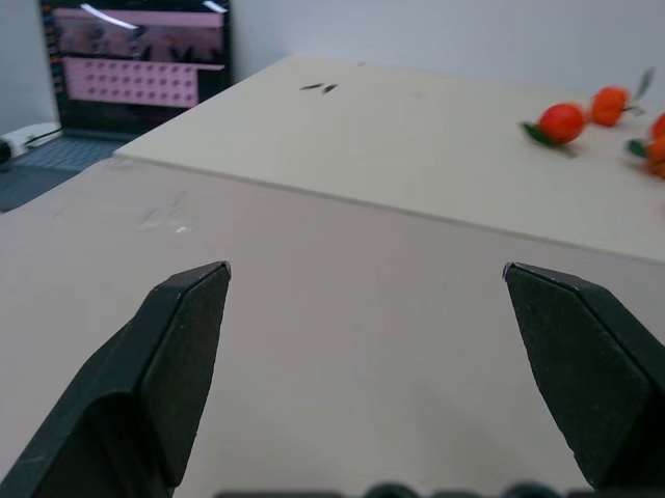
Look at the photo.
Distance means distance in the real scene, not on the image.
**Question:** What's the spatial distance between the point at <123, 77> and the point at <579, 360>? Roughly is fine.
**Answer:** About 85 cm.

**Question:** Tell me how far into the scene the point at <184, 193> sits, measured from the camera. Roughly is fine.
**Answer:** About 30 cm from the camera.

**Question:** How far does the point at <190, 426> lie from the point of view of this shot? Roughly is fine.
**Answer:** That's 7 cm.

